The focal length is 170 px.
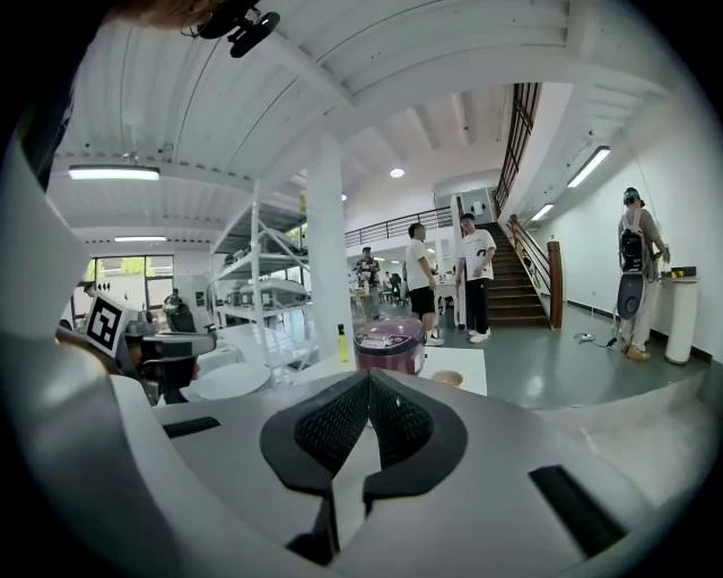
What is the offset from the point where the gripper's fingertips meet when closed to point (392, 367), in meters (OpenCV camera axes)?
(0.079, 0.206, 0.413)

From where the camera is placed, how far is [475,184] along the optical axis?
231.33 inches

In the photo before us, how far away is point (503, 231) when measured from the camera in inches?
174.34

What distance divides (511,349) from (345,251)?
2191 mm

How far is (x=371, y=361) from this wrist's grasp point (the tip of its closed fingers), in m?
0.470

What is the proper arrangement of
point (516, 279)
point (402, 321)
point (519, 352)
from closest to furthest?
point (402, 321) → point (519, 352) → point (516, 279)

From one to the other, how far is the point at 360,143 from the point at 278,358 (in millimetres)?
7167

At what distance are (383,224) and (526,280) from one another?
6089mm

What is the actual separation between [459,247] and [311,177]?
2.272m

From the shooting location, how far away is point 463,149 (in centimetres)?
525.7

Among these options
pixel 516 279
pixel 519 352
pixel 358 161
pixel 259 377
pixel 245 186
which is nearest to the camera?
pixel 259 377

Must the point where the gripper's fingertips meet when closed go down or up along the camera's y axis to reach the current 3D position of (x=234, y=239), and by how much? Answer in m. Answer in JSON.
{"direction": "up", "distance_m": 0.633}

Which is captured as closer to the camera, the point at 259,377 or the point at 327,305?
the point at 259,377

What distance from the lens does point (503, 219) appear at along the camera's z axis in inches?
164.58

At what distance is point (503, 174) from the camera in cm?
349.6

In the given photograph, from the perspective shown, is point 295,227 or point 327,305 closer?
point 327,305

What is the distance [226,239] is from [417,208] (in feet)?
22.782

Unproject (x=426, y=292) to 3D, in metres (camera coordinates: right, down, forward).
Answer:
(0.752, 0.073, 2.218)

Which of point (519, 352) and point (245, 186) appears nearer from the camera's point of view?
point (519, 352)

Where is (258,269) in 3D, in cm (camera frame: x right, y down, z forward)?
(-77.1, -12.6, 104.7)

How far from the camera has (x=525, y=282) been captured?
2.687m

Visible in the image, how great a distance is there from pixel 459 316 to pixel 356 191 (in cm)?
777.4

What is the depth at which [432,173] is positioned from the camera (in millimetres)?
6168

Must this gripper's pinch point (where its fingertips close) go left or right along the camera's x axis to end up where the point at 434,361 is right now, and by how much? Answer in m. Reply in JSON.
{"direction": "right", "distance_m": 0.320}

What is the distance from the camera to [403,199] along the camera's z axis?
6974mm

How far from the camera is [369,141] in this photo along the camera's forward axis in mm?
5164

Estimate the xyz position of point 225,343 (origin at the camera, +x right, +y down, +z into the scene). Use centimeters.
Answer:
(-154.6, 60.2, 145.0)
